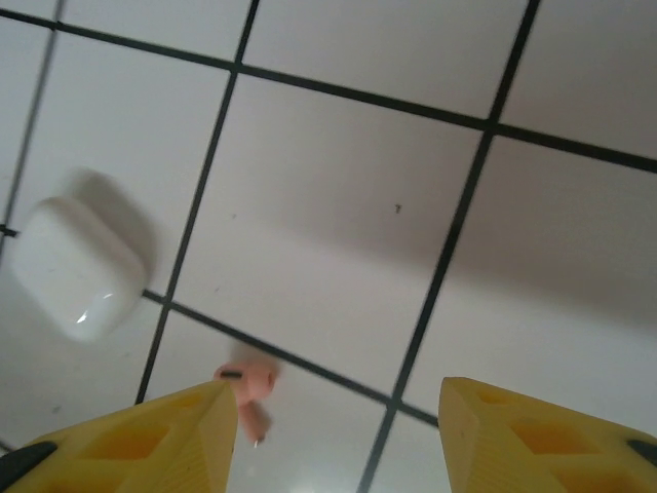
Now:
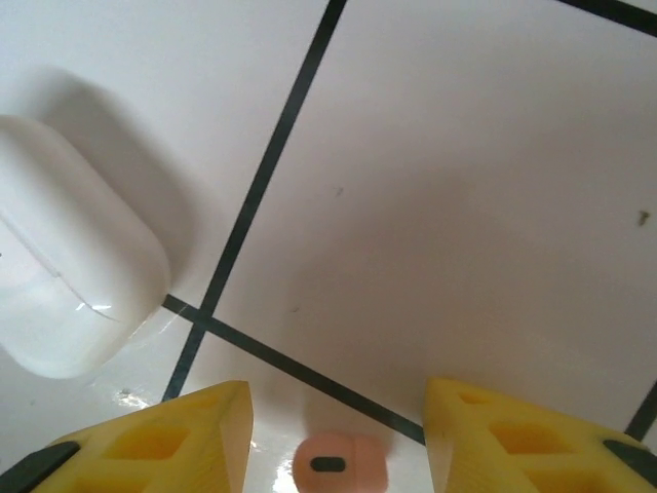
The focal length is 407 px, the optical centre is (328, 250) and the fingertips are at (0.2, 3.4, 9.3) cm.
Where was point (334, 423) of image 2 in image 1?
[245, 356]
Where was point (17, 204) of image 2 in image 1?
[61, 243]
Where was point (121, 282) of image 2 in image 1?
[119, 284]
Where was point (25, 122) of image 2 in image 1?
[65, 199]
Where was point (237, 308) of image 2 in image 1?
[186, 293]
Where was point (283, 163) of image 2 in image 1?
[203, 203]
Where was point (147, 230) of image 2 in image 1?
[130, 252]
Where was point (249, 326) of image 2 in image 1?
[193, 303]
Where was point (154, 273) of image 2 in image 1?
[137, 278]
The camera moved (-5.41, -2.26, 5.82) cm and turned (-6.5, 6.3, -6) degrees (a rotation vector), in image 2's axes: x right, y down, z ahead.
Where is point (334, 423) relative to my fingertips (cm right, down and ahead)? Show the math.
Match in image 1: (245, 356)
Lens distortion: small
With the camera's turn undone = (245, 356) rotated by (6.5, -6.3, 6) degrees = (191, 299)
Parallax in x = 191 − 334 = -143 px
Pixels from centre = 191 − 328 = -137 px
Depth = (focal length × move right − pixels from centre × move ahead) / parallax = (407 × (-5.41) − (-137) × 5.82) / (-143) = (-2201.87 − (-797.34)) / (-143) = -1404.53 / (-143) = 9.8 cm
Right of the camera = (x − centre x) × depth / focal length = (334 − 328) × 9.8 / 407 = 0.1 cm
Down from the camera = (y − centre y) × depth / focal length = (423 − 250) × 9.8 / 407 = 4.2 cm
Offset = (right, down, depth) − fingertips = (0.1, 4.2, 9.8) − (0.2, 3.4, 9.3) = (-0.1, 0.8, 0.5) cm
Between the fingers? yes
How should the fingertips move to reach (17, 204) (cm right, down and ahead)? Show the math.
Match in image 1: (61, 243)
Lens distortion: small
With the camera's turn undone = (61, 243) rotated by (6.5, -6.3, 6) degrees = (-7, 161)
Parallax in y = 161 − 204 = -43 px
Pixels from centre = 161 − 250 = -89 px
Depth = (focal length × move down − pixels from centre × move ahead) / parallax = (407 × (-2.26) − (-89) × 5.82) / (-43) = (-919.82 − (-517.98)) / (-43) = -401.84 / (-43) = 9.3 cm
Right of the camera = (x − centre x) × depth / focal length = (17 − 328) × 9.3 / 407 = -7.1 cm
Down from the camera = (y − centre y) × depth / focal length = (204 − 250) × 9.3 / 407 = -1.1 cm
Offset = (right, down, depth) − fingertips = (-7.1, -1.1, 9.3) − (0.2, 3.4, 9.3) = (-7.3, -4.5, 0.0) cm
Between the fingers? no
